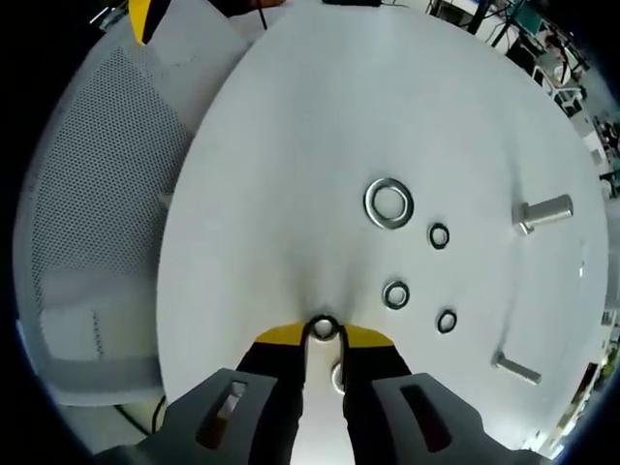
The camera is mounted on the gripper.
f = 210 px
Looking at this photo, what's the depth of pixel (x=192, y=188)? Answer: 13.4 cm
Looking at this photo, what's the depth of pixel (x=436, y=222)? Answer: 12.4 cm
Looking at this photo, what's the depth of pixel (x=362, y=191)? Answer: 12.8 cm
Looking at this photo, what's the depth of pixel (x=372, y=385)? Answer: 5.7 cm
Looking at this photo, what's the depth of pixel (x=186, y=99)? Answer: 13.4 cm
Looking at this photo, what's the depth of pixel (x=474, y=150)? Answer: 13.0 cm
